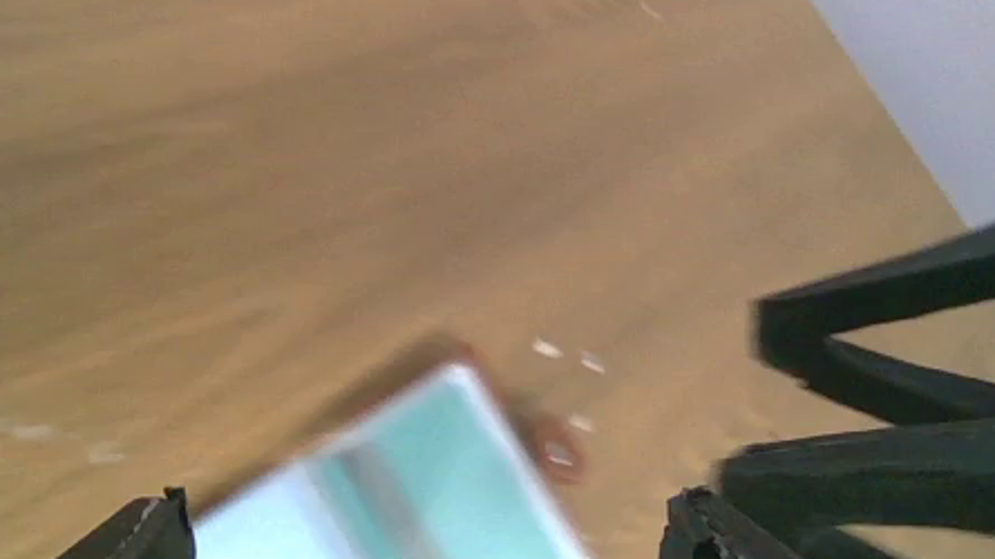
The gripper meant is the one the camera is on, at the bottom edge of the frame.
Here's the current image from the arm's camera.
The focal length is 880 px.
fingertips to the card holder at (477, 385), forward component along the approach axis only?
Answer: The fingertips would draw level with the card holder at (477, 385) after a forward move of 187 millimetres.
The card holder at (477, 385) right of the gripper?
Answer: yes
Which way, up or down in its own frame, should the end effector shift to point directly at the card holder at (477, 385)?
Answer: In the gripper's frame, pointing straight at the card holder at (477, 385) requires the gripper to move down.
